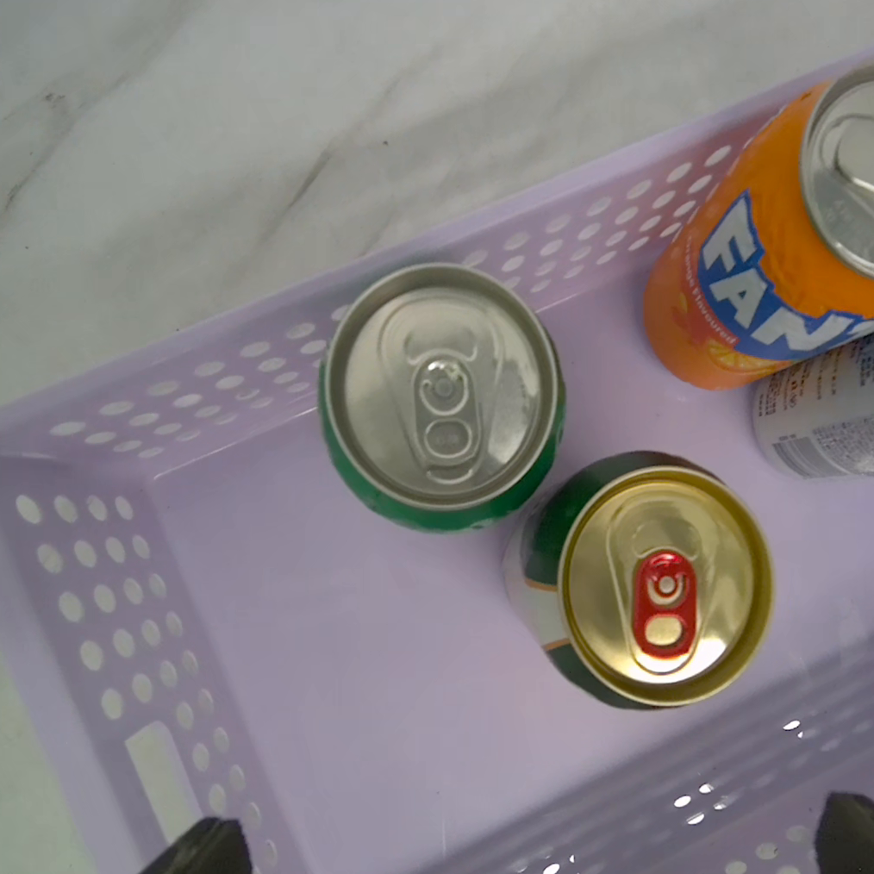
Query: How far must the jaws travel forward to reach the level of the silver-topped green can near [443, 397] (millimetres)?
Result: around 66 millimetres
